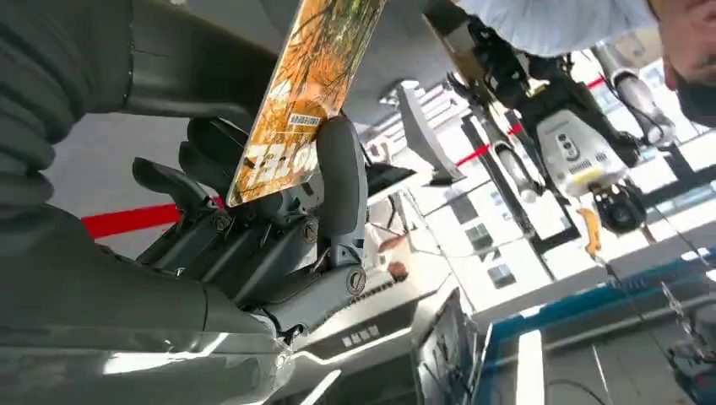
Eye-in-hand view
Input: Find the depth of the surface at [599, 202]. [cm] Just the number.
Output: 162.1
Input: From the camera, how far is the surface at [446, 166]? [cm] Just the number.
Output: 309.9
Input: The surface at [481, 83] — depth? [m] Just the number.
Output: 2.007
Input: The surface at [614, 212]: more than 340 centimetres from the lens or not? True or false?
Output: false
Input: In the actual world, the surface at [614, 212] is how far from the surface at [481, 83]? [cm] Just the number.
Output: 92.8
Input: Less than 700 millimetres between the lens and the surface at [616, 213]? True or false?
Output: false
